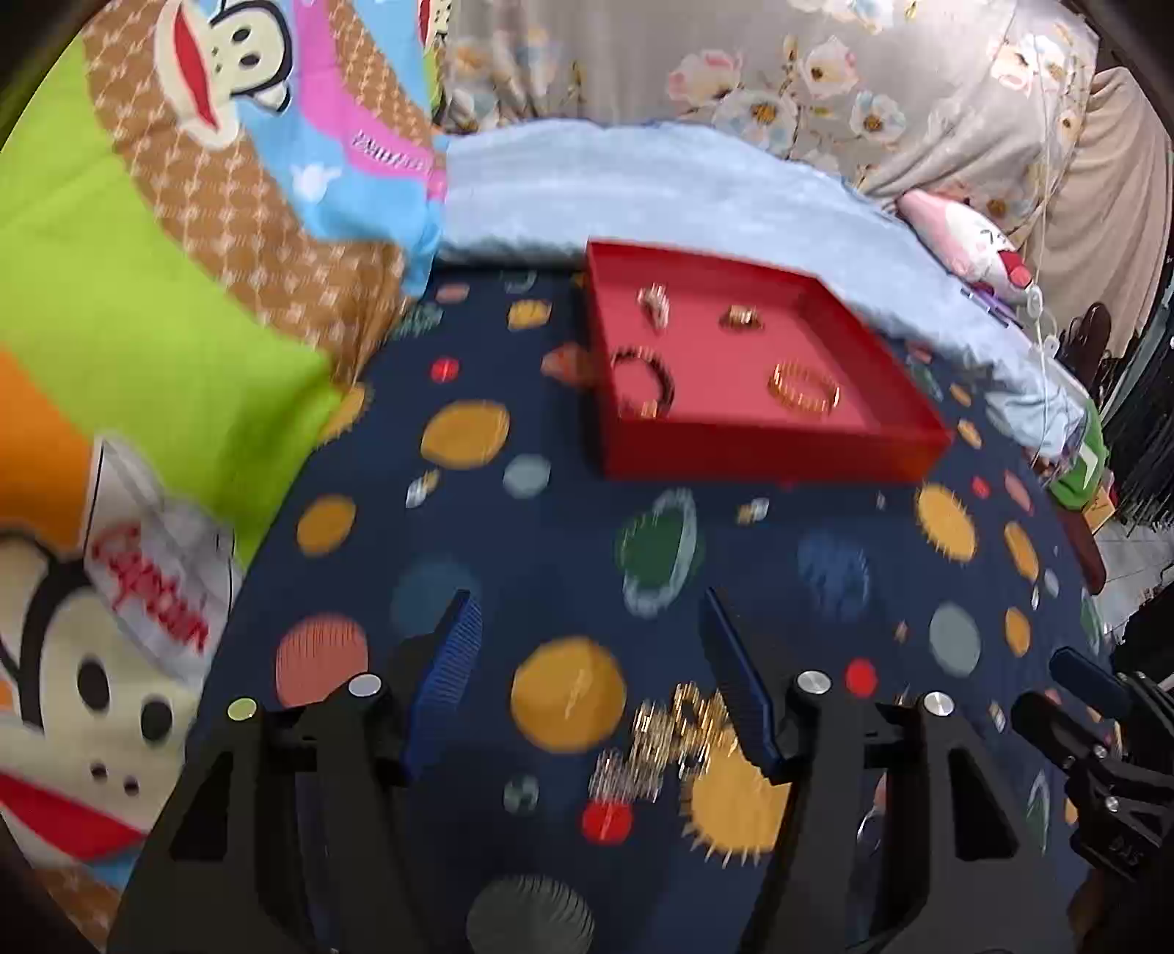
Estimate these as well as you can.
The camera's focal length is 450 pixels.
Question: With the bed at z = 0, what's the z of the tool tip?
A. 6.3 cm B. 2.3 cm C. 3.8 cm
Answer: A.

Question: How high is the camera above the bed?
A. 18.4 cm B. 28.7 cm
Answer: A.

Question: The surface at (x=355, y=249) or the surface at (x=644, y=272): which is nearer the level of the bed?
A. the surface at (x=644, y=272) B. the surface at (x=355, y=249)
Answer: A.

